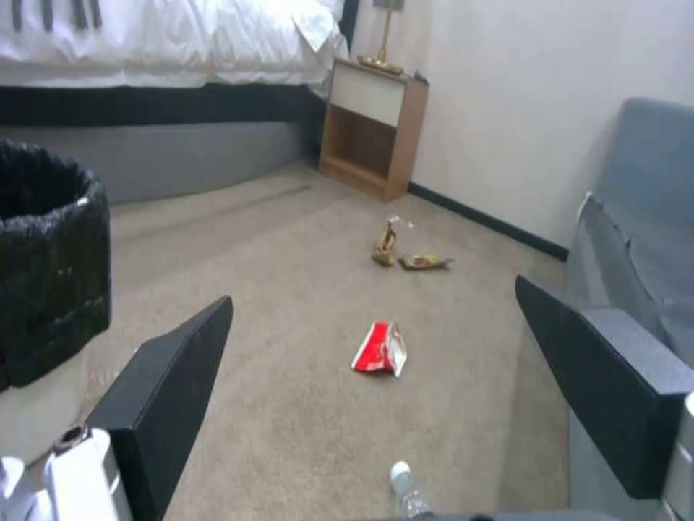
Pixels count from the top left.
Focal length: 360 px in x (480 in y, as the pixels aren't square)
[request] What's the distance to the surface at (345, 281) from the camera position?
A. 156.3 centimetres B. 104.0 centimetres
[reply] B
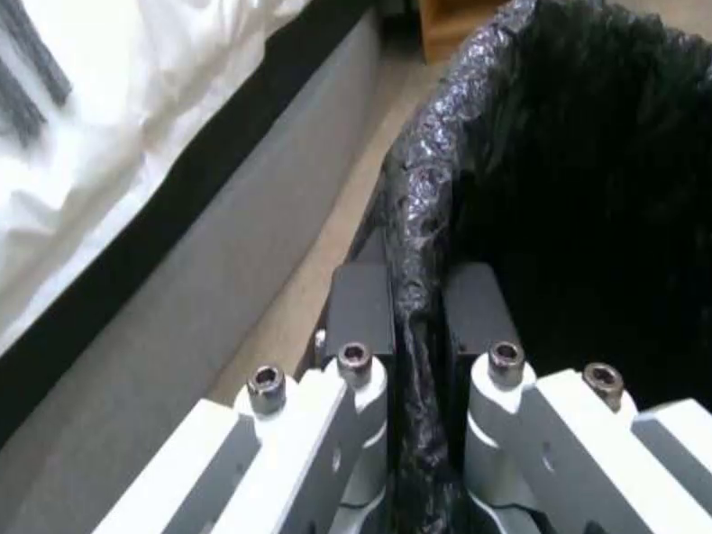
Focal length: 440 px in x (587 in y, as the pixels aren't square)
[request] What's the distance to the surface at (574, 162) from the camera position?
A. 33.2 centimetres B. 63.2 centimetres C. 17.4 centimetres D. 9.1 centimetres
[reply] C
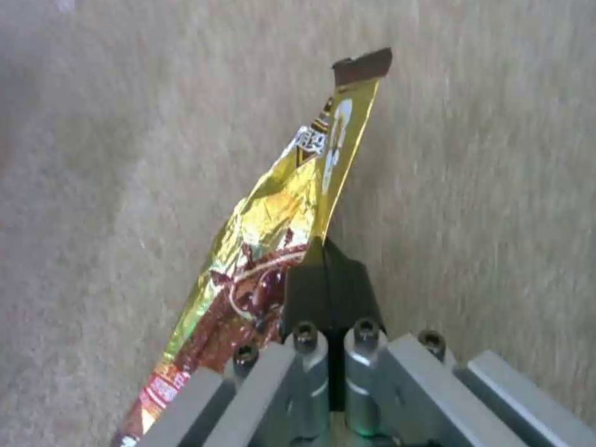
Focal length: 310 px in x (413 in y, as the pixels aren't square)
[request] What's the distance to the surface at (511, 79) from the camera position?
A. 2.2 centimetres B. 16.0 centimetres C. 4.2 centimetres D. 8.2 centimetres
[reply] B
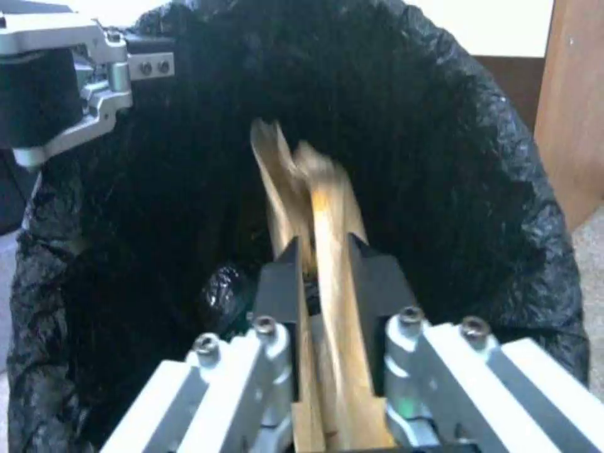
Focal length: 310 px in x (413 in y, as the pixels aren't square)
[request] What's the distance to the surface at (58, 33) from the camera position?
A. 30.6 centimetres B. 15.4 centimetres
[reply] B
